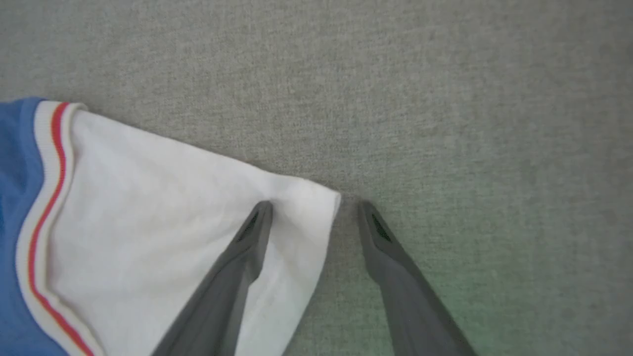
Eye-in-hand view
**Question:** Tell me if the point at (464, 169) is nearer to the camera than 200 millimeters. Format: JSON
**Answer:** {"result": true}

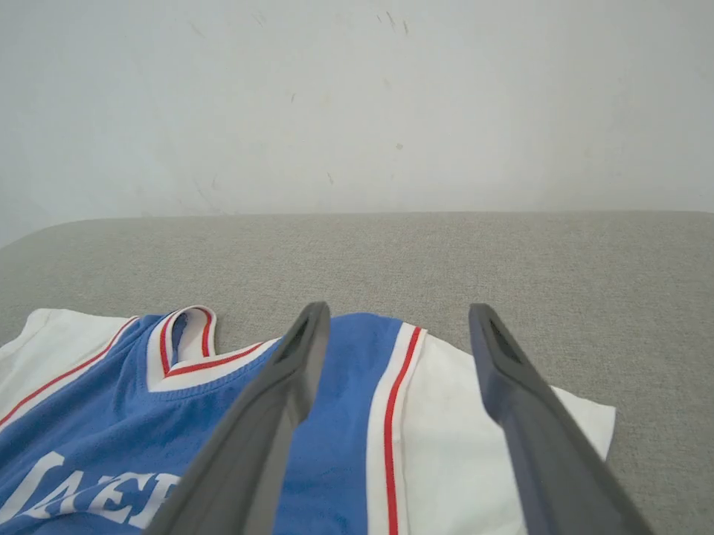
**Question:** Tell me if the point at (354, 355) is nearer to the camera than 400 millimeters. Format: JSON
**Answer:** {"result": true}

